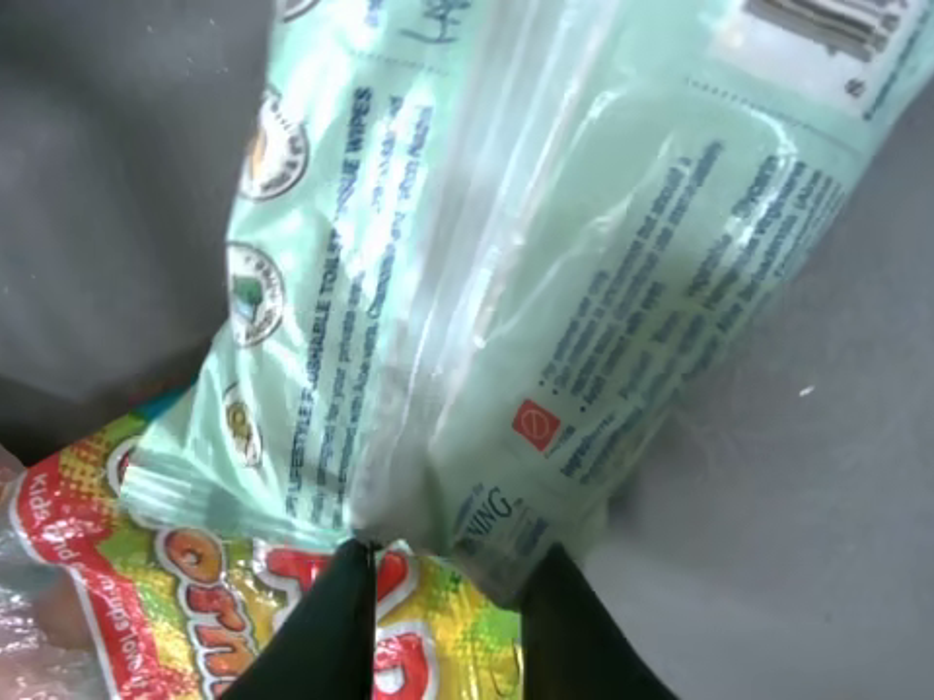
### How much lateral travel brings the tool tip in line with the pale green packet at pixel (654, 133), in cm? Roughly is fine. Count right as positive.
2

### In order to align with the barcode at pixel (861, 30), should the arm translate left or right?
right

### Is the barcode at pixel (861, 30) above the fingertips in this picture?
yes

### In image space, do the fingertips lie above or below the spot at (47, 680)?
above

